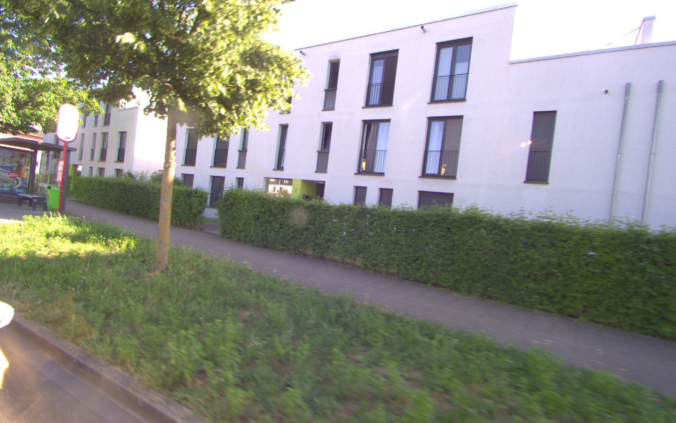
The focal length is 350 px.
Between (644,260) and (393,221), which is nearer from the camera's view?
(644,260)

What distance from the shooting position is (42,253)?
20.8 feet

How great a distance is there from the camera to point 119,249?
24.3ft

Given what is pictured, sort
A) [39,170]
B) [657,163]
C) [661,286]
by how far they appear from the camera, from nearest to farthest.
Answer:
[661,286] → [657,163] → [39,170]

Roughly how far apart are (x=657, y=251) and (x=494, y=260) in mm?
2341

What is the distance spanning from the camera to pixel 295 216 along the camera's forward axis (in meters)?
9.63

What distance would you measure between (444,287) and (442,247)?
0.93 meters

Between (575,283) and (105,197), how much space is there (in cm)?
1898

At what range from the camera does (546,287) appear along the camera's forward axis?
6099mm

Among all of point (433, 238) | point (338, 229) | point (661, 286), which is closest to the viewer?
point (661, 286)

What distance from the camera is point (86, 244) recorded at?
778 cm

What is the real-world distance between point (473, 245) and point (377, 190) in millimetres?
8332

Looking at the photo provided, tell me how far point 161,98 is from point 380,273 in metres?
5.86

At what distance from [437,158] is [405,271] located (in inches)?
319

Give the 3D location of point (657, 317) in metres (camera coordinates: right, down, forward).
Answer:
(4.88, 1.42, 5.33)

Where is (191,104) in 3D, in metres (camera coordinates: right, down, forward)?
(-2.04, -1.54, 4.79)

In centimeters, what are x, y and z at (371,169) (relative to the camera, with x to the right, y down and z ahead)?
(143, -220, 1529)

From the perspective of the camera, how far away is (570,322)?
18.5 ft

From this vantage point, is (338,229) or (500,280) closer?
(500,280)

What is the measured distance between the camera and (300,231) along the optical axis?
9.53 m

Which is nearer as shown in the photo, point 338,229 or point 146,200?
point 338,229

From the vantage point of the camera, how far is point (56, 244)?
23.9ft

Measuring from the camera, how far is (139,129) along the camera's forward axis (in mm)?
26243
